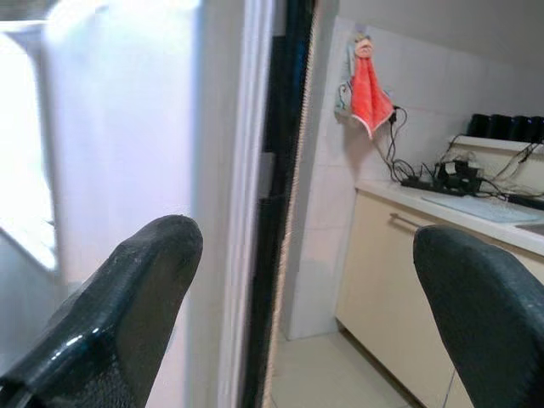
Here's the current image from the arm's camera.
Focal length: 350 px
### How far back from point (x=456, y=325) is point (x=495, y=237) along the optical axis? (in millimetres) Reply in plain English.
Depth-wise, point (x=495, y=237) exceeds point (x=456, y=325) by 804 mm.

### how far away is point (x=442, y=325) from the camera in this shot
(in millimetres) Reply in plain English.
Point (x=442, y=325) sits 86 mm from the camera.

### How far does the camera sit from point (x=462, y=255)? (in millimetres) Reply in plain English.
Point (x=462, y=255) is at a depth of 80 mm.

### How far back from the lens is point (x=522, y=222)? (in millimetres) Reply in plain English.
Point (x=522, y=222) is at a depth of 917 mm.

### How far off is point (x=483, y=374) from whoever took this picture? (in millimetres) Reply in plain English.
From the viewpoint of this photo, point (x=483, y=374) is 72 mm away.

